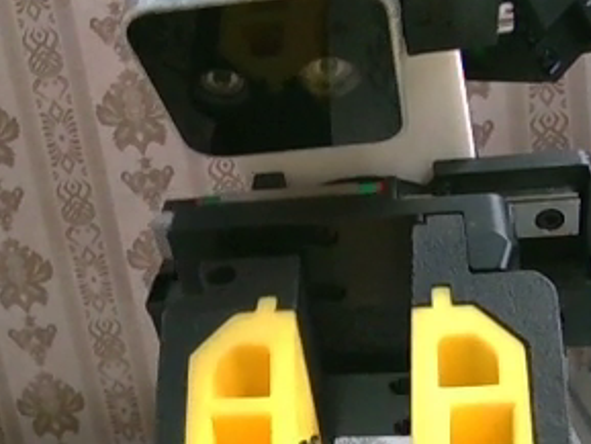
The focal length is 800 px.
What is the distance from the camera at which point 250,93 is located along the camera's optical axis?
0.136 m

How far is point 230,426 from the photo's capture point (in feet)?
0.461

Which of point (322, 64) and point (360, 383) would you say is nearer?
point (322, 64)

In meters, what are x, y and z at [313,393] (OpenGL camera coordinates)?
(0.004, -0.036, -0.167)

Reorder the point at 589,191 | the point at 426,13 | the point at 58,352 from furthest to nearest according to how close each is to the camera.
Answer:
1. the point at 58,352
2. the point at 589,191
3. the point at 426,13

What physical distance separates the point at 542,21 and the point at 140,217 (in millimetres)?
536

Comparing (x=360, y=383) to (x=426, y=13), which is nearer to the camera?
(x=426, y=13)

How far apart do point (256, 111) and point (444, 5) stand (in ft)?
0.124

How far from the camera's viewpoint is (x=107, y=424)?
0.779 meters

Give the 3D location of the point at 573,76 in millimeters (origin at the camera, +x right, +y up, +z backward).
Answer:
(235, 123, -669)

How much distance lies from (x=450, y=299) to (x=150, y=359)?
64.4 centimetres

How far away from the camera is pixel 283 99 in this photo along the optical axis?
0.137 metres

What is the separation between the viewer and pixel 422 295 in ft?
0.479

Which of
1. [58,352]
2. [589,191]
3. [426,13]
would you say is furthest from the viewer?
[58,352]

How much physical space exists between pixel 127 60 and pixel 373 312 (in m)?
0.555

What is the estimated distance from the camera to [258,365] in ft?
0.490

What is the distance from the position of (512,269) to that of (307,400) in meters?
0.046

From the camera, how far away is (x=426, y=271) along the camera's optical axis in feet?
0.488

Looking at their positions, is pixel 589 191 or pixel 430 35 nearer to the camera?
pixel 430 35

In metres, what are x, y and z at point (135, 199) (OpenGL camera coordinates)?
(-0.143, 0.020, -0.714)

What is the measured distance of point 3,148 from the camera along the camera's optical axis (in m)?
0.708

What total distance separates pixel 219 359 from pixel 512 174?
0.240 feet

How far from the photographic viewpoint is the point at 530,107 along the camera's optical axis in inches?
26.71
